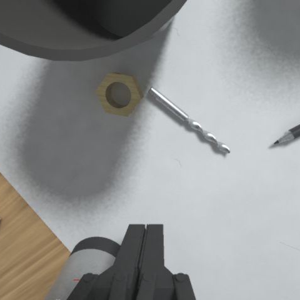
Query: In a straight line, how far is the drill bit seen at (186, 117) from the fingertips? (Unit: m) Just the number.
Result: 0.085
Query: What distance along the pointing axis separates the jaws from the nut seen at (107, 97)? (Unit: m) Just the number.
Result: 0.028
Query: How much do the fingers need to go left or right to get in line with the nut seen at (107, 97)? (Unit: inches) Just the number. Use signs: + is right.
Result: -1.0
